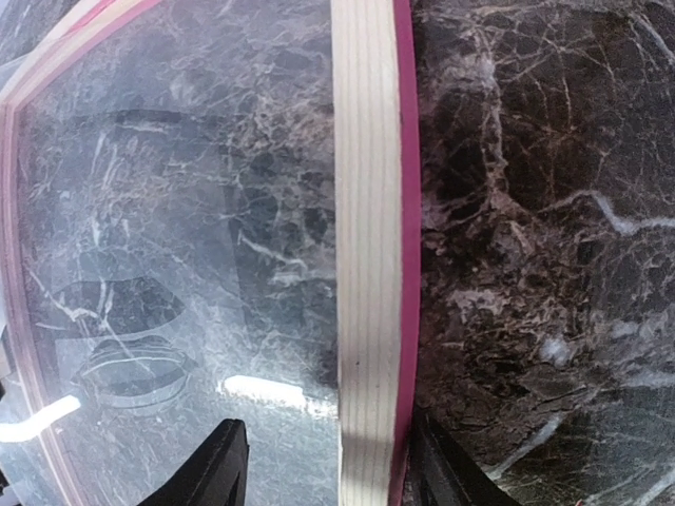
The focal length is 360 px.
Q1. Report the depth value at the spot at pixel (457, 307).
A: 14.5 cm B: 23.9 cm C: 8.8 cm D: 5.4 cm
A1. C: 8.8 cm

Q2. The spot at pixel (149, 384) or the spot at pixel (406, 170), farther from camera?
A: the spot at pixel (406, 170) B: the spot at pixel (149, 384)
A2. B: the spot at pixel (149, 384)

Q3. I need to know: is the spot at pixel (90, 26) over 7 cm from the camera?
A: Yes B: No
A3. A: Yes

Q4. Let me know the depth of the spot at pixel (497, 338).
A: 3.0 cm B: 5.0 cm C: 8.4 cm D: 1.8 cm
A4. C: 8.4 cm

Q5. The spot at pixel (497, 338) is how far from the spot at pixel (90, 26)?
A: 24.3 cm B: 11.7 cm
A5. A: 24.3 cm

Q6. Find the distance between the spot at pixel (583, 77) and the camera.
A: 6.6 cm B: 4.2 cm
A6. A: 6.6 cm

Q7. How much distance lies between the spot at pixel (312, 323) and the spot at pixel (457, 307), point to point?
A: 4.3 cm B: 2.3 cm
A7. A: 4.3 cm

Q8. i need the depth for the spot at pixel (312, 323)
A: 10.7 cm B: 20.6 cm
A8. A: 10.7 cm

